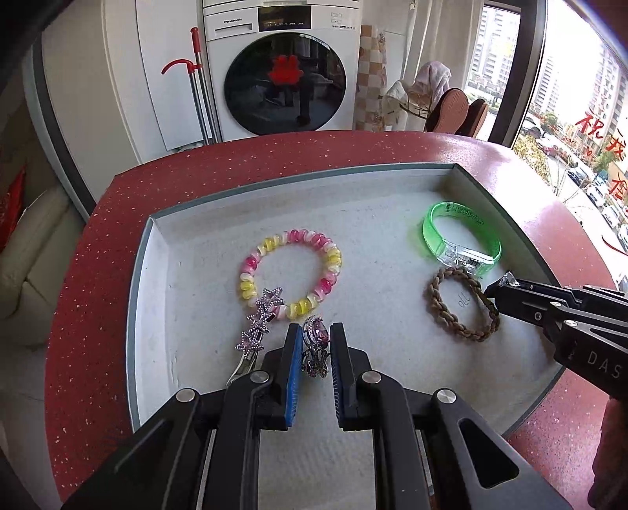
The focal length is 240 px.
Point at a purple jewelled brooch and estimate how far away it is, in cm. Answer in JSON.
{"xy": [316, 347], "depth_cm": 11.8}
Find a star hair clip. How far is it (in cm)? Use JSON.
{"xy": [261, 321], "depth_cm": 12.9}
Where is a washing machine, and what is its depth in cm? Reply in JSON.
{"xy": [282, 70], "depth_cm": 69.2}
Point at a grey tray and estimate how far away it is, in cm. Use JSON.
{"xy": [274, 183], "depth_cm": 17.3}
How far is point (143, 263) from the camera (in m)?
0.132
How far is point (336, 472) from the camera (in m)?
0.092
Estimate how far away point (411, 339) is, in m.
0.135
